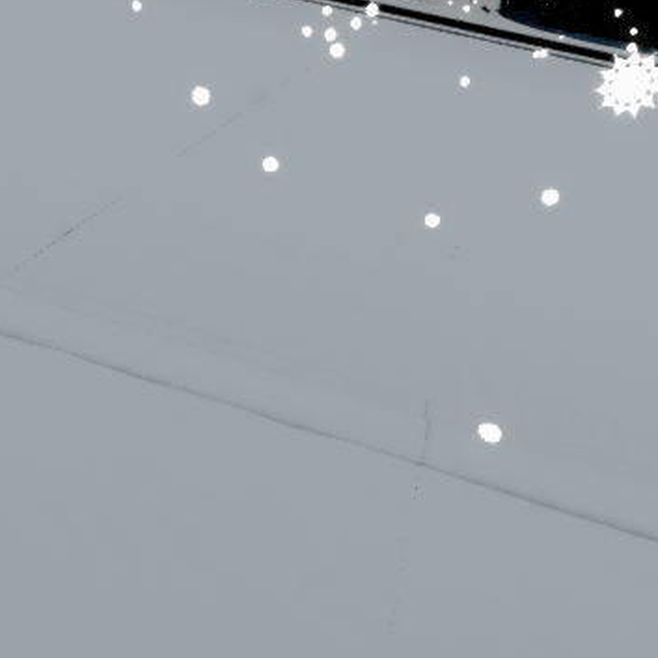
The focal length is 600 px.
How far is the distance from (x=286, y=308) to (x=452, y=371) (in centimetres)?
127

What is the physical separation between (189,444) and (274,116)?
613 cm

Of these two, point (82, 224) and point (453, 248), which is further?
point (453, 248)

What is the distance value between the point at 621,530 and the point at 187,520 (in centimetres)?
204

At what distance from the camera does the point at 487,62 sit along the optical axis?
1337 centimetres

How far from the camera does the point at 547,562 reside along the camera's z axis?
2629mm

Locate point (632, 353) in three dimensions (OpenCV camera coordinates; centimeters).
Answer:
(233, 20, 469)

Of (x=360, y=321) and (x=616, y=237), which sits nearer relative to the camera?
(x=360, y=321)

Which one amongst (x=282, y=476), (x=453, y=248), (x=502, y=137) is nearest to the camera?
(x=282, y=476)

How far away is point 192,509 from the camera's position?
252cm

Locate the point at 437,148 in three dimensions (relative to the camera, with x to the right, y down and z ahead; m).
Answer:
(1.39, -2.33, 8.02)

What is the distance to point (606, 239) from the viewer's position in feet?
21.3

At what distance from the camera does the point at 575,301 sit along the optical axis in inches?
206

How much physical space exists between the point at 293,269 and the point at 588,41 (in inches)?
602

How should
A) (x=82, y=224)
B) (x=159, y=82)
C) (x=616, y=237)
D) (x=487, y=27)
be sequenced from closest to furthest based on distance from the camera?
(x=82, y=224), (x=616, y=237), (x=159, y=82), (x=487, y=27)

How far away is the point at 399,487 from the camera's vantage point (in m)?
2.83

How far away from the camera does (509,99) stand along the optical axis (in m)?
10.9

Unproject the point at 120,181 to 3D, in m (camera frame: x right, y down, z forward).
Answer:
(-1.97, -1.37, 5.62)

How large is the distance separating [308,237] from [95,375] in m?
2.71

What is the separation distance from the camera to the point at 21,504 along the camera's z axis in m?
2.38

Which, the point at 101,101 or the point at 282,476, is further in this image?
the point at 101,101

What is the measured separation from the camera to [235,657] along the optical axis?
205 cm

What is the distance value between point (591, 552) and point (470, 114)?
27.0 feet
